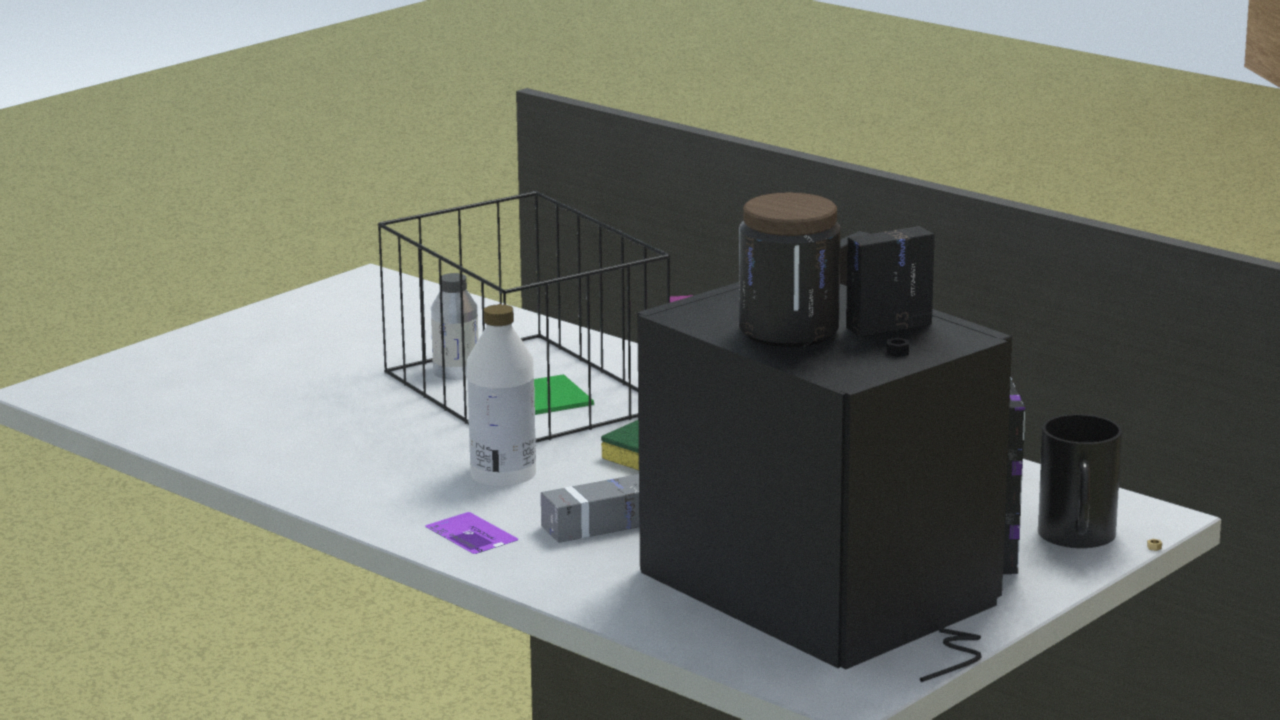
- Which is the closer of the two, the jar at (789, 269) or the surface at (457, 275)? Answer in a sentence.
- The jar at (789, 269) is closest.
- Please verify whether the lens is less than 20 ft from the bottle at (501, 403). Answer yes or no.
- Yes
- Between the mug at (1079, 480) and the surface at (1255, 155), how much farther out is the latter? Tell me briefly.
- Around 13.9 ft deeper.
